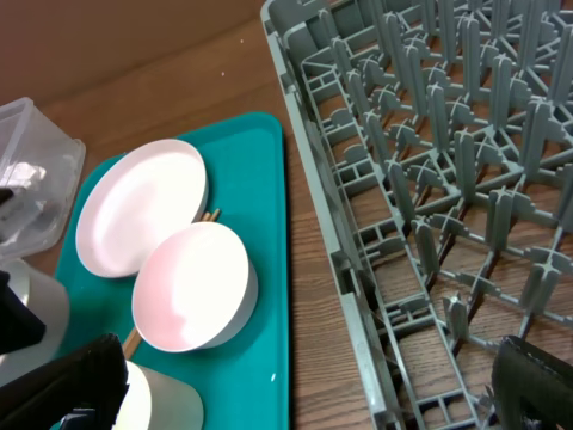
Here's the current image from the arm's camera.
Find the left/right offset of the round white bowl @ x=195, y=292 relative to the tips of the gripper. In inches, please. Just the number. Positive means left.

+4.4

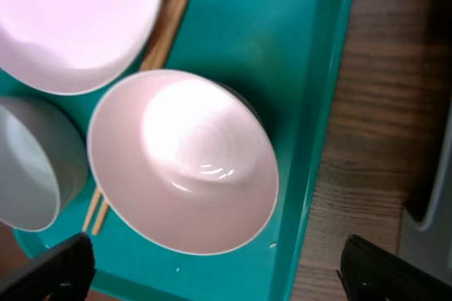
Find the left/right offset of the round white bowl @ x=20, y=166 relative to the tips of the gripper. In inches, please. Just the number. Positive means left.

+7.5

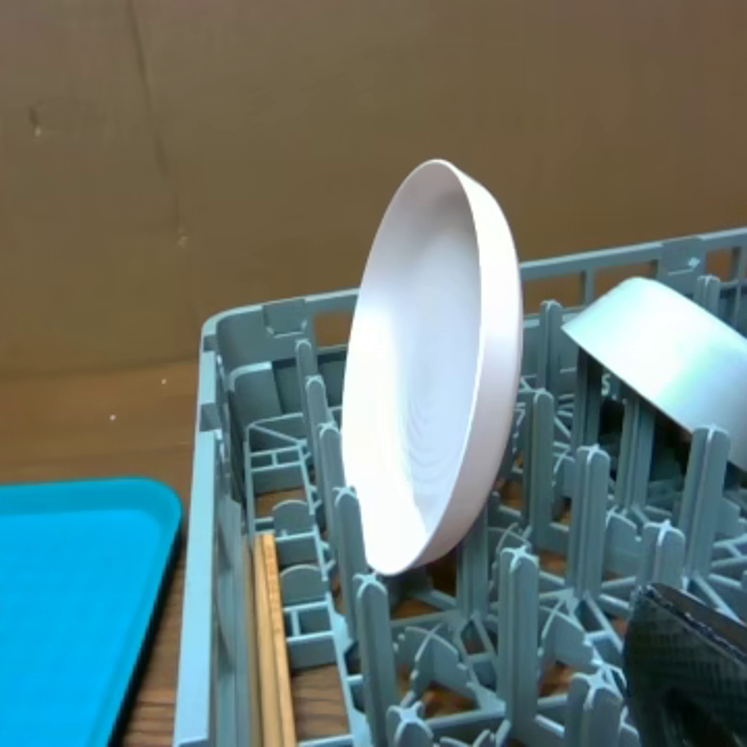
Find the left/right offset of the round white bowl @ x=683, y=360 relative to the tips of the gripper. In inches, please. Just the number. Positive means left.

-6.9

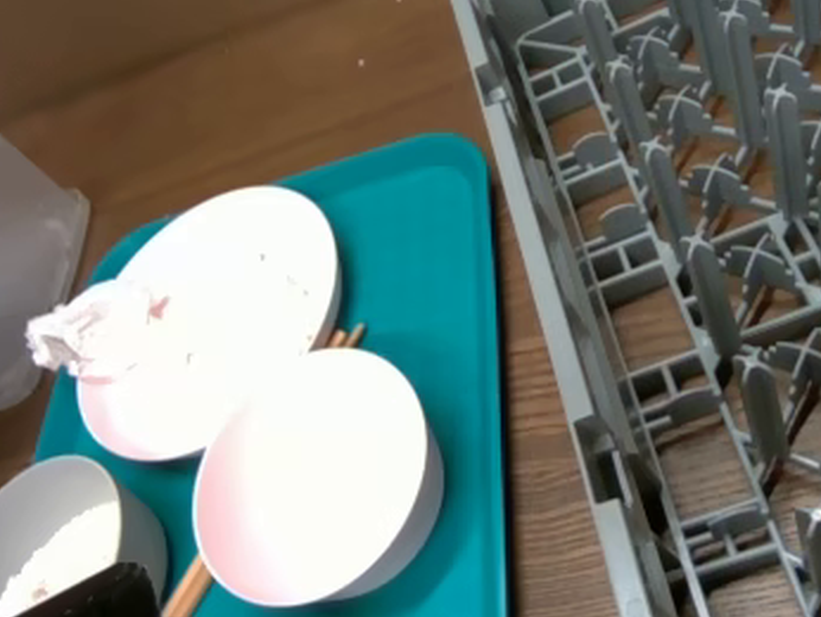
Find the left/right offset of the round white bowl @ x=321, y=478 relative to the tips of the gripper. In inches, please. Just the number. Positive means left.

+4.0

